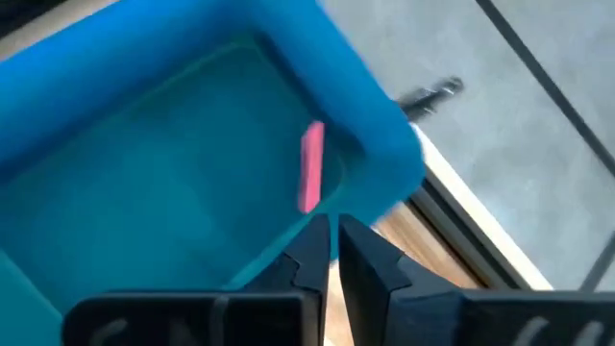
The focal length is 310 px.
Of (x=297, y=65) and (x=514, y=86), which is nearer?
(x=297, y=65)

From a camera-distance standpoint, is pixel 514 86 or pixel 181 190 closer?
pixel 181 190

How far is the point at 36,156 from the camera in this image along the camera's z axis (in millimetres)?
144

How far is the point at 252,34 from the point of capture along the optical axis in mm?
178

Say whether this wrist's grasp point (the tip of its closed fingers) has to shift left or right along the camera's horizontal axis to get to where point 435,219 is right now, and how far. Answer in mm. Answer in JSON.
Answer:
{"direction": "right", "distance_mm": 69}

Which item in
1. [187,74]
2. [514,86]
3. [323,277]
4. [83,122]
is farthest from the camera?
[514,86]

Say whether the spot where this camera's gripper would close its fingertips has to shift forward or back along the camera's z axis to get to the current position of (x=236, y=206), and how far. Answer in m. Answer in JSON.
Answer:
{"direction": "forward", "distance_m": 0.065}

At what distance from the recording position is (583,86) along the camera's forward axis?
3.738ft

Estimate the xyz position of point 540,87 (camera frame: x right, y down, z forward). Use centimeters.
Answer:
(79.9, -30.3, 106.6)

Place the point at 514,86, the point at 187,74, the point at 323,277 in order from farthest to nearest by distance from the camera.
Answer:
the point at 514,86 → the point at 187,74 → the point at 323,277

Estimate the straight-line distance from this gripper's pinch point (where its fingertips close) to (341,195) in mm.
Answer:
74

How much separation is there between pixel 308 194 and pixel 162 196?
0.255 ft

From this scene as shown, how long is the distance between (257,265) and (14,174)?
0.122 meters

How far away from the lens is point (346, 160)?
0.610 feet

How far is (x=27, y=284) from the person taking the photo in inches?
5.60

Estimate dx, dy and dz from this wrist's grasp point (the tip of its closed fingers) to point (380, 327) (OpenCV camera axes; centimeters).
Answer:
(0.4, 1.2, -4.6)

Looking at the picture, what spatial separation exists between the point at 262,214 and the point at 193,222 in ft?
0.122

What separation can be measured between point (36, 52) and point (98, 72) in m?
0.020

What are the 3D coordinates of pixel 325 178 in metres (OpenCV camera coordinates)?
(0.009, 0.002, 0.185)

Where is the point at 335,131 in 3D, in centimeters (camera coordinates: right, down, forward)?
(1.5, -2.6, 18.1)

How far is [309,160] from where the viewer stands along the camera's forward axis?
0.175 meters

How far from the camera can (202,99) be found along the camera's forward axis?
0.565 ft

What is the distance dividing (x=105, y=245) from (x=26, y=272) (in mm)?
33

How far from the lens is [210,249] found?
0.553 ft

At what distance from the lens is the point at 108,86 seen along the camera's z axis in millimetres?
134

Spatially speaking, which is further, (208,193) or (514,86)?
(514,86)

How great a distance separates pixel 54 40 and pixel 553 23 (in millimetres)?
1503
